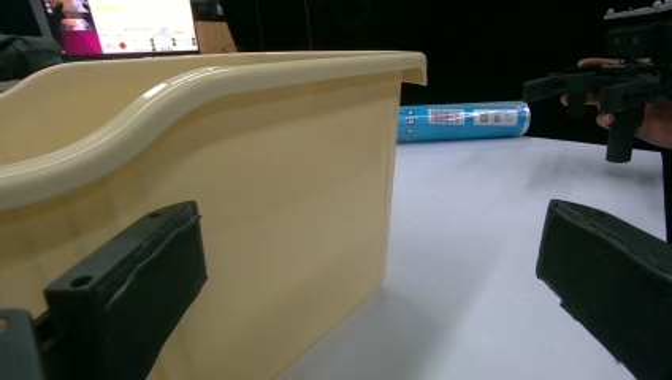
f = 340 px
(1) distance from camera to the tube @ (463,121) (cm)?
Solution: 55.0 centimetres.
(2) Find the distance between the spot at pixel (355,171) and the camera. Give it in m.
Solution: 0.181 metres.
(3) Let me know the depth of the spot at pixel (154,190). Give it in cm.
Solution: 10.2 centimetres.
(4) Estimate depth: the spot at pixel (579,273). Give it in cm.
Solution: 7.7 centimetres.
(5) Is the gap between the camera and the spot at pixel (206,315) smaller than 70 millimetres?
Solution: No.
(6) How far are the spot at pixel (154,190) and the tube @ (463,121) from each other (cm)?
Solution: 53.0 centimetres.
